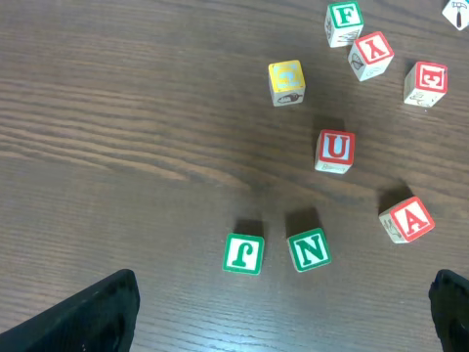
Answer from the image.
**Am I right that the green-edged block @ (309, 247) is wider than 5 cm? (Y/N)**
N.

